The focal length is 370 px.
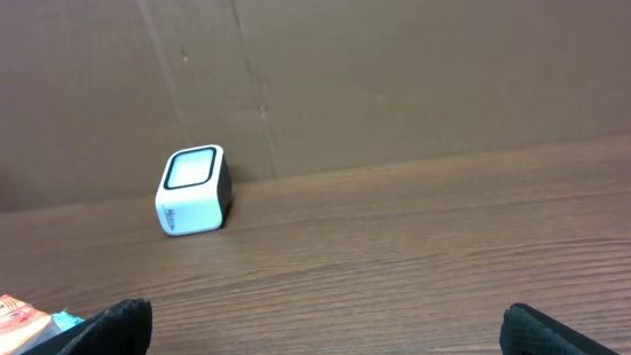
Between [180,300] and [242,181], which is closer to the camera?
[180,300]

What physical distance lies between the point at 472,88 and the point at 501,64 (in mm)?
50

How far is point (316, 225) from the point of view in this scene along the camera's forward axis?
490 millimetres

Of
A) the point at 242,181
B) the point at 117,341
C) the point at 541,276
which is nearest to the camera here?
the point at 117,341

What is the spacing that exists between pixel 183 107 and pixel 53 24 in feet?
0.765

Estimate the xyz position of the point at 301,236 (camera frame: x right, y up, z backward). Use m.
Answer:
(-0.017, -0.075, -0.471)

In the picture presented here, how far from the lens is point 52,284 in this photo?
1.576 feet

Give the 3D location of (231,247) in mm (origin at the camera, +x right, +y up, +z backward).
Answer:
(-107, -90, -477)

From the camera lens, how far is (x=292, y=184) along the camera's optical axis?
619 millimetres

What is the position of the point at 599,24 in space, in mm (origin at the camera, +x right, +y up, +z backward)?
(387, 208, -494)

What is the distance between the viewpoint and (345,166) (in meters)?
0.633

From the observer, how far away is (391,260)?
1.294ft

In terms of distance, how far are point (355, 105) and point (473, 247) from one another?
29.4cm

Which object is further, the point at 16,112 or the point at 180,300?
the point at 16,112

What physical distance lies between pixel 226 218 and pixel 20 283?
0.917ft

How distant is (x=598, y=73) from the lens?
1.706 feet

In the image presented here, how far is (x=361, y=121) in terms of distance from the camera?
23.50 inches

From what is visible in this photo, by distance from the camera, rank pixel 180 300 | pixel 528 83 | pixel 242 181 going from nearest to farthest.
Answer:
pixel 180 300 < pixel 528 83 < pixel 242 181

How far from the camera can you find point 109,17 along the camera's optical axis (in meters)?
0.581

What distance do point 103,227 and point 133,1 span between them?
1.166 feet

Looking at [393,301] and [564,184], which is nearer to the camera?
[393,301]

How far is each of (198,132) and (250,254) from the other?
28.2 cm

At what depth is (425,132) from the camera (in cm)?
59.0
